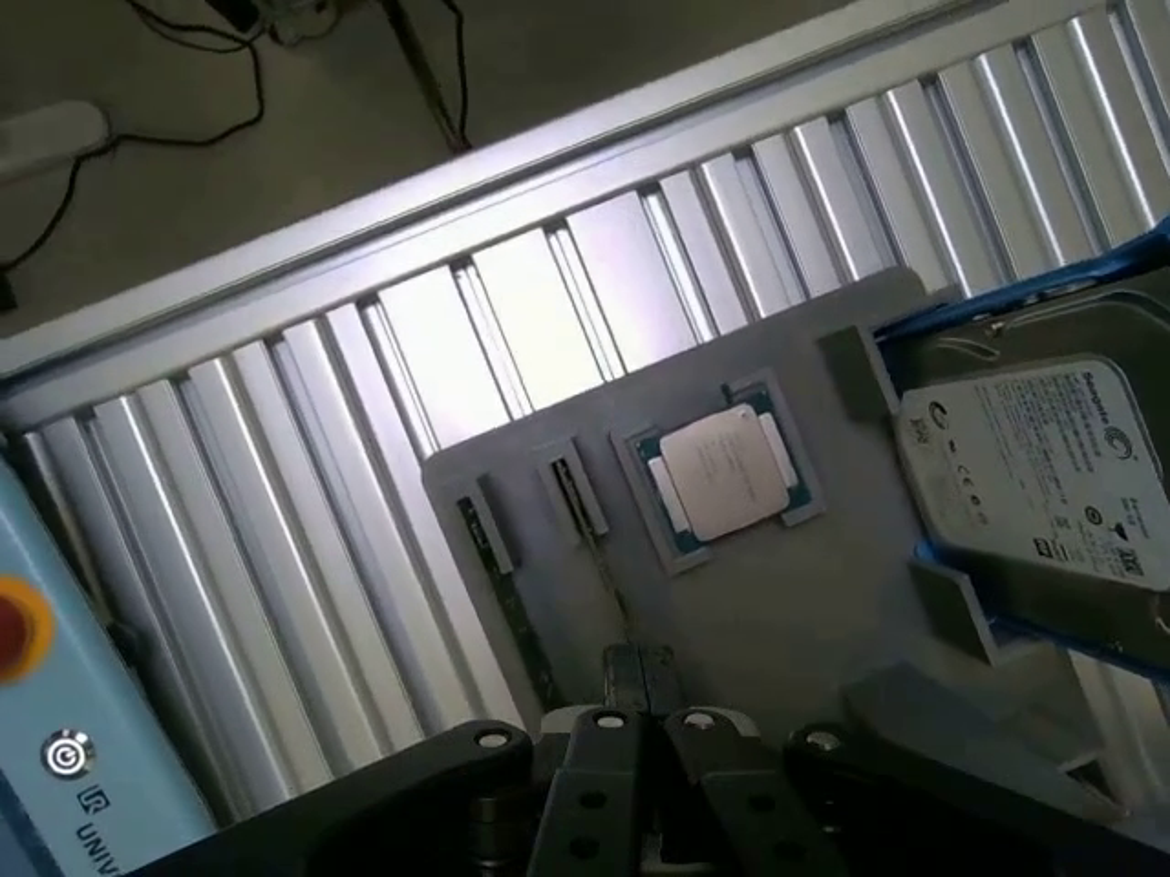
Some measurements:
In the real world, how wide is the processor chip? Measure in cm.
3.8cm

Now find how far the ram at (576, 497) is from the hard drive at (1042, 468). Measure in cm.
14.0cm

